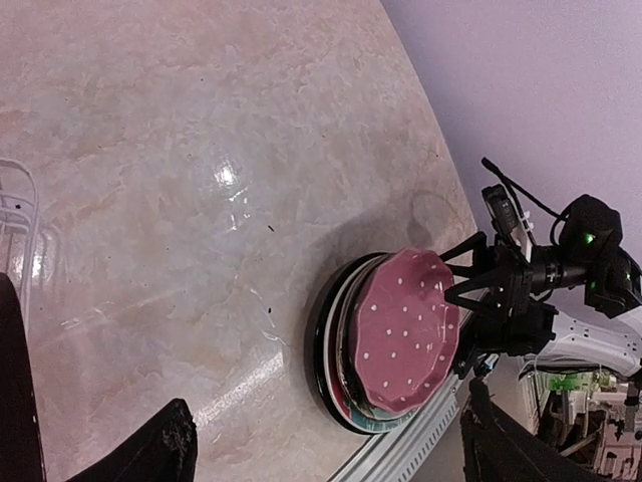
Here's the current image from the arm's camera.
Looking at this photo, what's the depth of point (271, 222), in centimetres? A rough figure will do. The depth is 36 cm.
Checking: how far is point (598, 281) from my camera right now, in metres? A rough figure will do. Maybe 0.34 m.
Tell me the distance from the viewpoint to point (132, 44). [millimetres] About 282 mm from the camera.
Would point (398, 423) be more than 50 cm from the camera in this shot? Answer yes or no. no
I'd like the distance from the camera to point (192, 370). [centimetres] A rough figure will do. Looks like 29 cm.
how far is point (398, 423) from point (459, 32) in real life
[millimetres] Around 690 mm.
